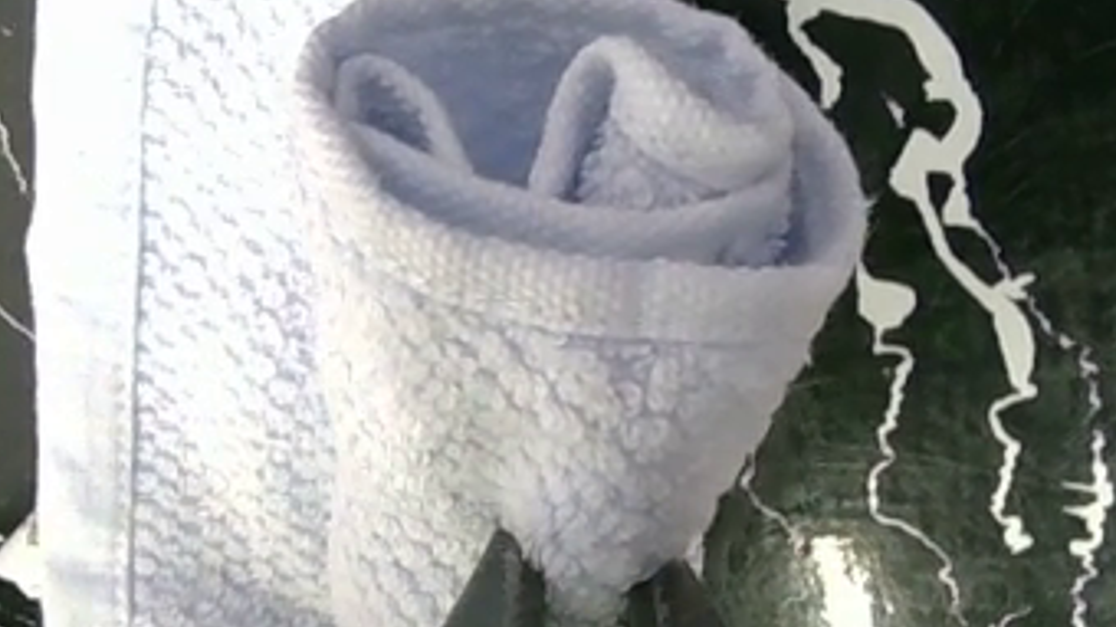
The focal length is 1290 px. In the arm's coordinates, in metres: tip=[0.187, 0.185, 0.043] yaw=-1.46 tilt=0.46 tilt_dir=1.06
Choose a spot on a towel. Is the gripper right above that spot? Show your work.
Towel: pixel (441, 237)
Going straight down, the gripper lands at: (685, 404)
Offset right in the picture: about -0.007 m
Offset up in the picture: about 0.049 m
Picture right, in the arm's axes = (cos(yaw), sin(yaw)) = (cos(-1.46), sin(-1.46)) = (0.111, -0.994)
Picture up, in the arm's axes = (-sin(yaw), cos(yaw)) = (0.994, 0.111)
Move = offset right * picture right + offset up * picture up = -0.007 * (0.111, -0.994) + 0.049 * (0.994, 0.111) = (0.048, 0.012) m
New position = tip + move = (0.187, 0.185) + (0.048, 0.012) = (0.235, 0.197) m
Distance to move = sqrt(0.048^2 + 0.012^2) = 0.049 m
Lined up (within 0.02 m)? 0.049 >= 0.02, so no
